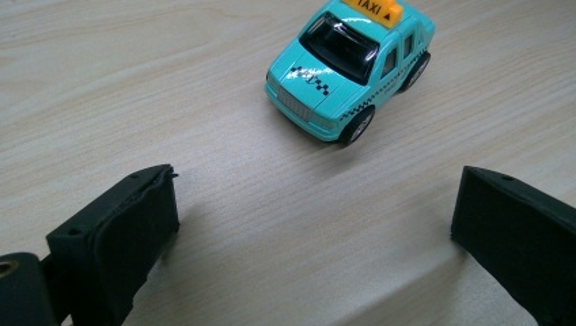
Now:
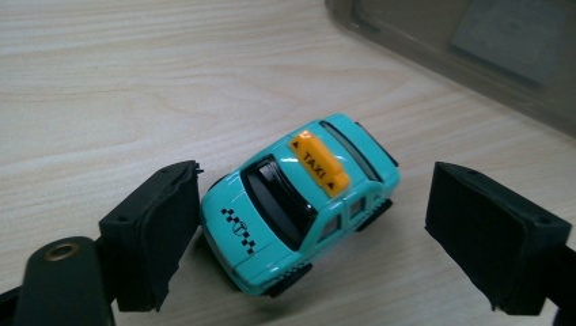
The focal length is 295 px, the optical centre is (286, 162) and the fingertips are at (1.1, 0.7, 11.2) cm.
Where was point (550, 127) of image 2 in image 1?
out of view
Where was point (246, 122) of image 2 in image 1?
[297, 16]
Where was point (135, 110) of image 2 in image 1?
[197, 22]
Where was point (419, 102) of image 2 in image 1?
out of view
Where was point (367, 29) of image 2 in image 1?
out of view
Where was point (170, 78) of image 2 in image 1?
out of view
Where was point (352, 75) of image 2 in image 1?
out of view
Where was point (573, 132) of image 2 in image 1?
out of view
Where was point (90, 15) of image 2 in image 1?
out of view
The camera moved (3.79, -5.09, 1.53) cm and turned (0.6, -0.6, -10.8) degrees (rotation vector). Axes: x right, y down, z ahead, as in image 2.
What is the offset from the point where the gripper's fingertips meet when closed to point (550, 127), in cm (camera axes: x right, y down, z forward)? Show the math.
Match in image 1: out of view, so can't triangulate
Depth ≈ 14.4 cm
Right of the camera ≈ 13.1 cm
Down from the camera ≈ -1.7 cm
From the fingertips = (right, down, depth) − fingertips = (13.1, -1.7, 14.4) − (1.1, 0.7, 11.2) = (12.0, -2.4, 3.2) cm
Is that point where the fingertips would close? no
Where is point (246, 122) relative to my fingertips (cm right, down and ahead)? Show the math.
Match in image 1: (297, 16)
Lens distortion: small
Corrected for the turn = (297, 16) rotated by (-0.6, 0.6, 10.8) degrees = (327, 25)
Shift in y = 25 − 122 = -97 px
Pixels from centre = 25 − 162 = -137 px
Depth = (focal length × move down − pixels from centre × move ahead) ÷ shift = (295 × (-5.09) − (-137) × 1.53) ÷ (-97) = (-1501.55 − (-209.61)) ÷ (-97) = -1291.94 ÷ (-97) = 13.3 cm
Right of the camera = (x − centre x) × depth ÷ focal length = (246 − 286) × 13.3 ÷ 295 = -1.8 cm
Down from the camera = (y − centre y) × depth ÷ focal length = (122 − 162) × 13.3 ÷ 295 = -1.8 cm
From the fingertips = (right, down, depth) − fingertips = (-1.8, -1.8, 13.3) − (1.1, 0.7, 11.2) = (-2.9, -2.5, 2.1) cm
Is that point where the fingertips would close? no
